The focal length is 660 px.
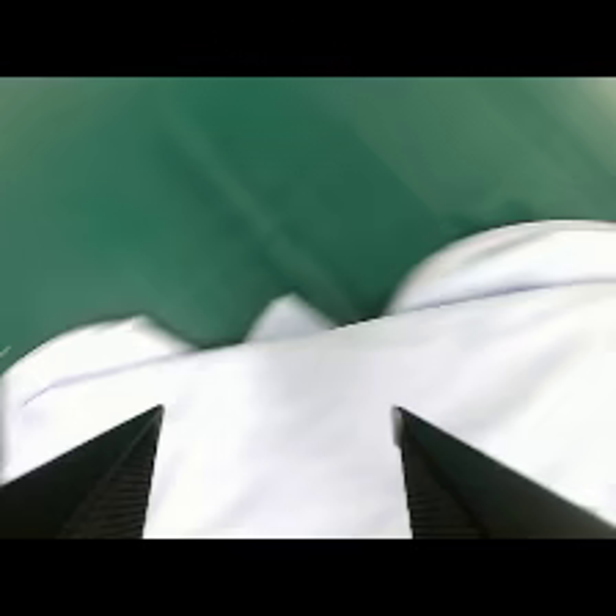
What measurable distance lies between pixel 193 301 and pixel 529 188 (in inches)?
8.17

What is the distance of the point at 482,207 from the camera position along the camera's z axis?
384mm

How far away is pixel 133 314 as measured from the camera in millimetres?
405

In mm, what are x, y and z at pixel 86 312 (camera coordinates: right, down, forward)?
(-125, -4, 411)

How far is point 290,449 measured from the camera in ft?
1.205

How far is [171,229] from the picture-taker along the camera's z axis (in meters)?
0.405

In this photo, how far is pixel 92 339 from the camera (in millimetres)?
396

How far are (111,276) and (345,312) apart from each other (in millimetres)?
147

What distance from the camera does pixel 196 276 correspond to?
39.9 cm

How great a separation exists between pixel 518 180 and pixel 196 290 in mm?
200

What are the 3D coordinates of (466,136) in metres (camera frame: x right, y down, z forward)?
(0.104, -0.107, 0.386)

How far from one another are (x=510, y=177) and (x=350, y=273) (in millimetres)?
108

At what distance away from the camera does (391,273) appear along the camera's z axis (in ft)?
1.263

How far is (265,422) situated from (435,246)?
0.142 metres

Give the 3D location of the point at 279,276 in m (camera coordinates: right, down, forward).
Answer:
(-0.005, -0.025, 0.390)

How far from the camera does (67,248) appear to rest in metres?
0.418

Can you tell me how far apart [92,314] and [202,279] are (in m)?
0.074

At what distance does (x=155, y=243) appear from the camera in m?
0.407
